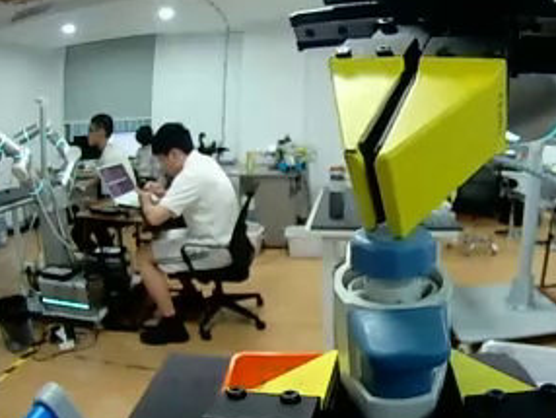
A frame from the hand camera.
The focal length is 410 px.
> Check which of the point at (69, 411) and the point at (518, 310) is farther from the camera.
point at (518, 310)
> What's the range from the camera to the point at (278, 146) in centimeters?
413
> What is the distance between the point at (69, 411) and the point at (278, 146), measured point to point in centimeters?
397
> How far from the camera would you say the point at (121, 207) is in centimeters?
237
